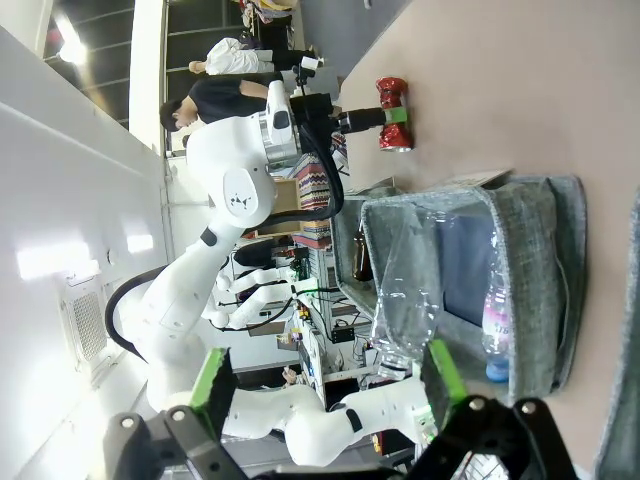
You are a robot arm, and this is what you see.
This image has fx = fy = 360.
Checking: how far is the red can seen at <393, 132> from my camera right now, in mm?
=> 556 mm
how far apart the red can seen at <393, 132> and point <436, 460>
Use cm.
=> 54.2 cm
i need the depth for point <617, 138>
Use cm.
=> 20.5 cm
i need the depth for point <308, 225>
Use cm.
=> 228.8 cm
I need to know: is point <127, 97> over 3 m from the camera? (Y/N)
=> Y
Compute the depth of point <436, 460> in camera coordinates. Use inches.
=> 3.1 in
